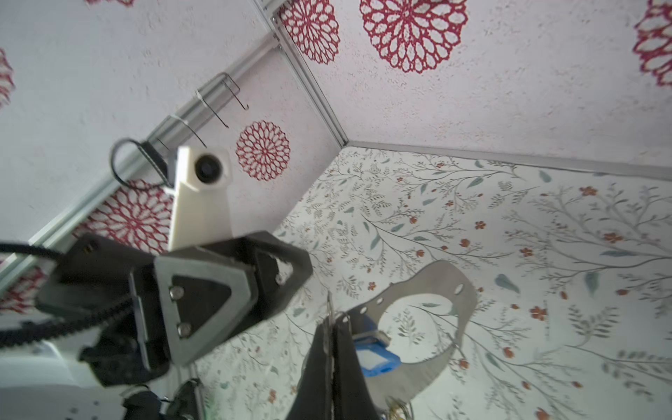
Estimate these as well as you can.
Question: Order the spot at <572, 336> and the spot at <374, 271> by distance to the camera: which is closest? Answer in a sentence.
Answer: That's the spot at <572, 336>.

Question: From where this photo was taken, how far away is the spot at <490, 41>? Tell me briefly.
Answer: About 14.6 inches.

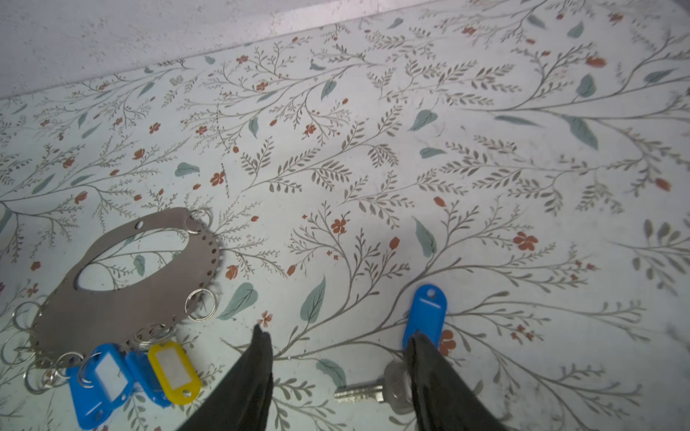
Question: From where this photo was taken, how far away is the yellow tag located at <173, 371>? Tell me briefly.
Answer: About 6.6 inches.

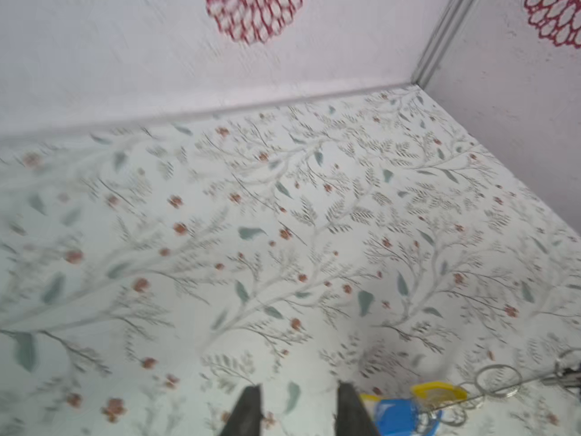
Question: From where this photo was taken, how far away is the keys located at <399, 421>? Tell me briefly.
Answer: About 8.9 inches.

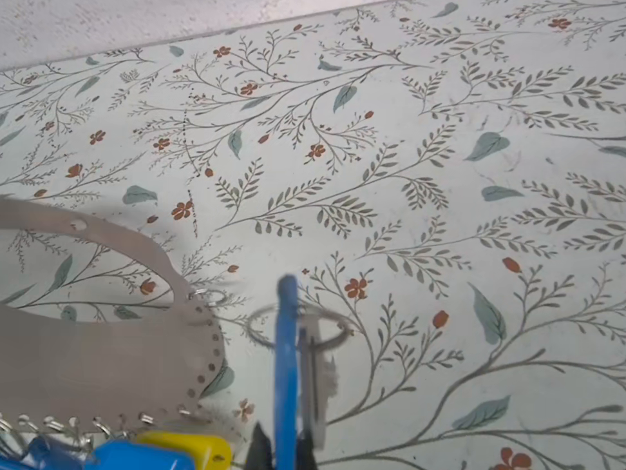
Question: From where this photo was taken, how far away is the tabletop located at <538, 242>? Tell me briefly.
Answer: About 9.9 inches.

